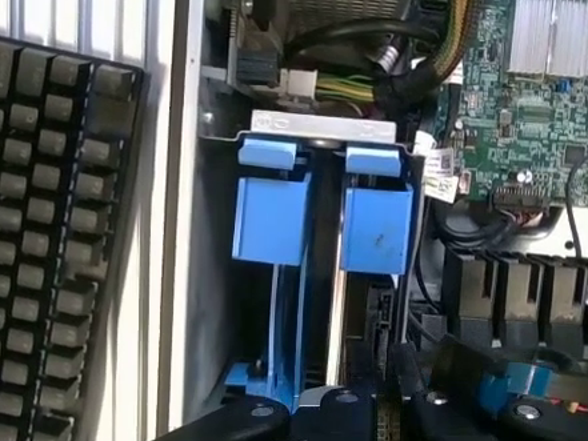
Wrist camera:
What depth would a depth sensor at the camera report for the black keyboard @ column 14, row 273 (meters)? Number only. 0.314
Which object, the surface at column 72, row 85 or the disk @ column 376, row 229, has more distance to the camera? surface at column 72, row 85
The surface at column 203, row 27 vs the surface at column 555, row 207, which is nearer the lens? surface at column 203, row 27
